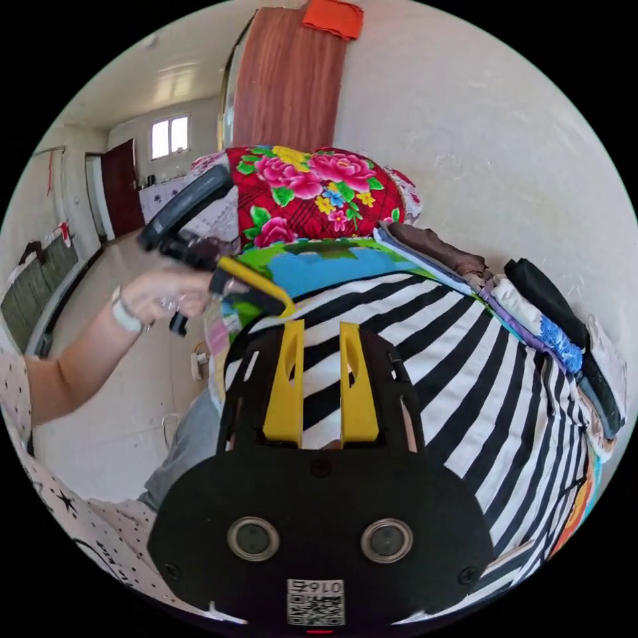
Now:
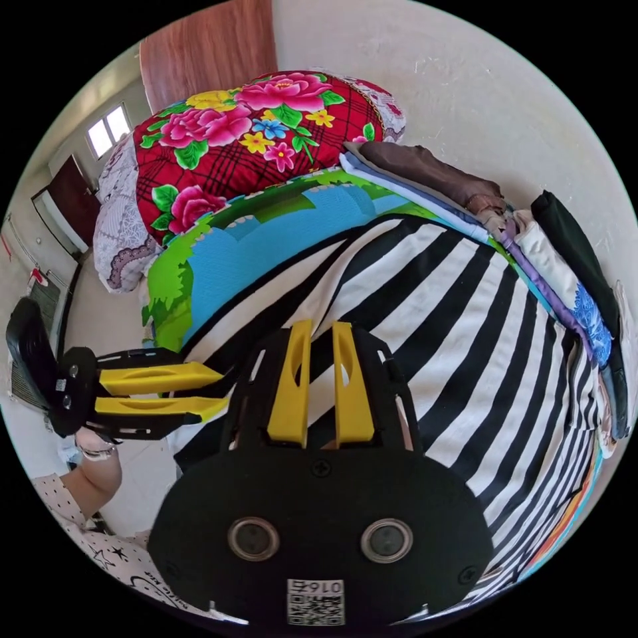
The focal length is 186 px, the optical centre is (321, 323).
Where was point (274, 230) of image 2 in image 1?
[331, 265]
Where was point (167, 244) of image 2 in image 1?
[245, 250]
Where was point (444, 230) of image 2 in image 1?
[439, 285]
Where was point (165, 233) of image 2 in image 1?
[248, 241]
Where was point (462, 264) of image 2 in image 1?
[449, 304]
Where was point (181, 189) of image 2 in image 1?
[273, 216]
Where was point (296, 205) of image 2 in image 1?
[345, 254]
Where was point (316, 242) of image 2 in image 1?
[354, 278]
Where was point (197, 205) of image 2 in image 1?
[279, 232]
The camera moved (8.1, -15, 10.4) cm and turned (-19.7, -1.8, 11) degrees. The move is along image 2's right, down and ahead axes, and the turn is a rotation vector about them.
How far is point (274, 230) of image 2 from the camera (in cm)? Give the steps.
Same point in image 1: (331, 265)
Lens distortion: too large to triangulate
Depth by eye ~ 30.1 cm
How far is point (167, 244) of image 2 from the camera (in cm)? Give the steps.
Same point in image 1: (245, 250)
Lens distortion: too large to triangulate
Depth by eye ~ 31.0 cm
